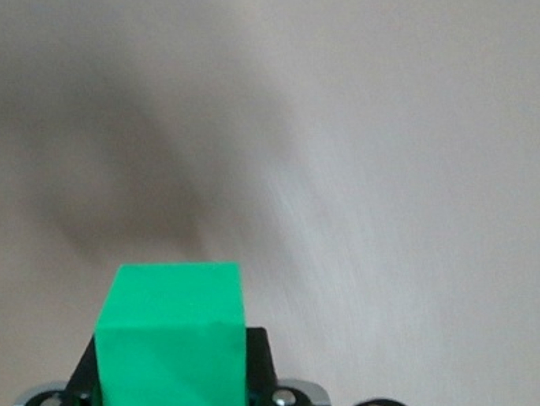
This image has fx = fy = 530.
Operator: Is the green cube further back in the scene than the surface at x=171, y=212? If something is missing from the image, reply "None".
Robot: No
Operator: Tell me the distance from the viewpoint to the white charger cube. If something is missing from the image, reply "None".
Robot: None
